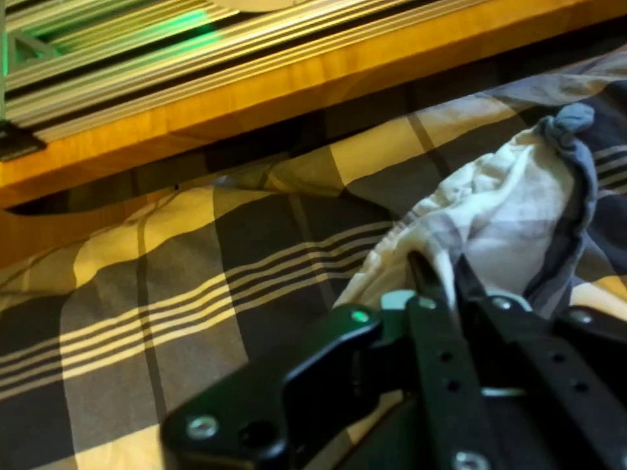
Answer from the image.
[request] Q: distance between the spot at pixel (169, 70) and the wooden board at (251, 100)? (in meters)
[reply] 0.057
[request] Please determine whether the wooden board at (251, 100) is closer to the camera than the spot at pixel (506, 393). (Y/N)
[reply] N
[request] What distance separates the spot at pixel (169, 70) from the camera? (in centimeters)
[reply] 33.4
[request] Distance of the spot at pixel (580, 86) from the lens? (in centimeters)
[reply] 40.1
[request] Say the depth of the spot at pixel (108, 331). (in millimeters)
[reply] 427
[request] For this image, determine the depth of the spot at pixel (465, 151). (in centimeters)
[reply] 39.8
